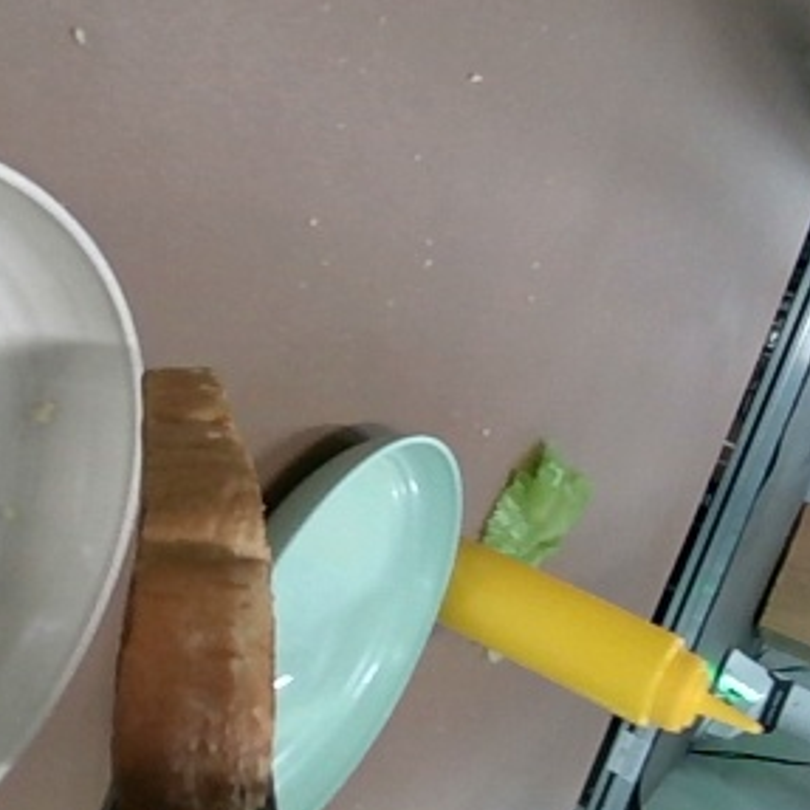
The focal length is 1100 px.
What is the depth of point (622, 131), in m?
0.618
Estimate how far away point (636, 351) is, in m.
0.818
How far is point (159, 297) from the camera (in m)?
0.329
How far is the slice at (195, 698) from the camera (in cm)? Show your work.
Actual size ≈ 1.7 cm
Edges: (117, 698), (272, 698)
Size in pixels = 272 - 117 = 155 px
Depth = focal length × actual size / size in pixels = 1100 × 1.7 / 155 = 12.1 cm
